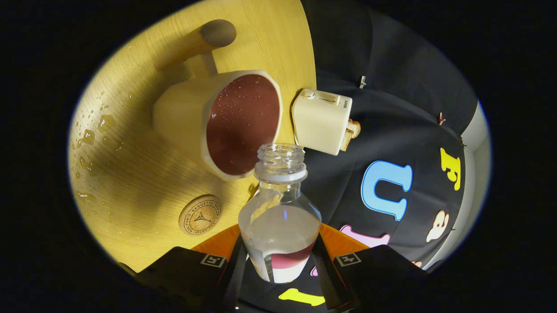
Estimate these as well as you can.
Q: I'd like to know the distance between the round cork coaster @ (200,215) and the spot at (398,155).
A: about 0.871 meters
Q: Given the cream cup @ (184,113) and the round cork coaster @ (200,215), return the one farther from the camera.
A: the round cork coaster
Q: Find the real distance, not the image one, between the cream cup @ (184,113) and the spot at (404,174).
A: about 0.852 meters
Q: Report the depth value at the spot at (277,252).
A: about 0.080 meters
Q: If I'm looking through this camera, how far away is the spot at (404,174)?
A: about 0.535 meters
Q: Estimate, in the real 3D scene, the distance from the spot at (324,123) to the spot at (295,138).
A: about 0.147 meters
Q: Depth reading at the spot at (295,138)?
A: about 0.491 meters
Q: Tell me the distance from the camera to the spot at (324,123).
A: about 0.362 meters
